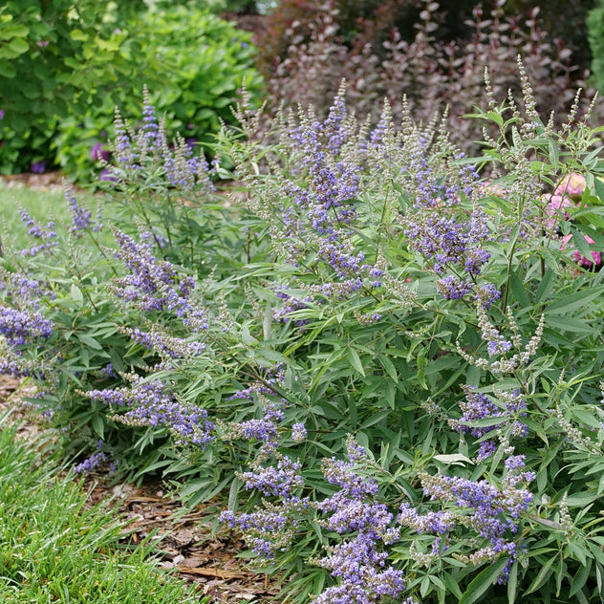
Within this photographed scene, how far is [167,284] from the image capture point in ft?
10.1

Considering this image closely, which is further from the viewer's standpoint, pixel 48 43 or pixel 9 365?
pixel 48 43

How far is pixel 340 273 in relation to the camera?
2.68 meters

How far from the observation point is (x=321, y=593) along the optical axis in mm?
2415

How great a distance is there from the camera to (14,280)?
12.3 ft

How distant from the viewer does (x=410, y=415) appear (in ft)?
9.46

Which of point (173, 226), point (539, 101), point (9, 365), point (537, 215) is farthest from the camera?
point (539, 101)

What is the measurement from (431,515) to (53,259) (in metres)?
2.64

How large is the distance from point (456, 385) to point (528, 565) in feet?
2.55

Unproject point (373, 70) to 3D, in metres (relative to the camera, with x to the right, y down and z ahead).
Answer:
(0.70, -2.26, 7.88)

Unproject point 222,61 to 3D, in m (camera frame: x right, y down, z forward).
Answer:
(-1.03, -3.11, 10.52)

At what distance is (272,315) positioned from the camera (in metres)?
3.44

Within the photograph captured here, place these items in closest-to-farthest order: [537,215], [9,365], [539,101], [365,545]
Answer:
[365,545] → [537,215] → [9,365] → [539,101]

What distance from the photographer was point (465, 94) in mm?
6869

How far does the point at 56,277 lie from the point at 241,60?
8.19 m

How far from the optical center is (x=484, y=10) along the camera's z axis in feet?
30.7

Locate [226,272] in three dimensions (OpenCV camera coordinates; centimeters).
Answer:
(-39, -15, 416)

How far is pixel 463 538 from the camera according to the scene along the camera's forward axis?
2.37m

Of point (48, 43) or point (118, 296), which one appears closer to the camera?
point (118, 296)

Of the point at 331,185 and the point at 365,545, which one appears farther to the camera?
the point at 331,185

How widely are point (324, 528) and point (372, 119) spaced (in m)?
5.42

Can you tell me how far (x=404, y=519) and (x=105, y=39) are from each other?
4633mm

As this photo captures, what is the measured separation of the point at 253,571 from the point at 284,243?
4.00ft
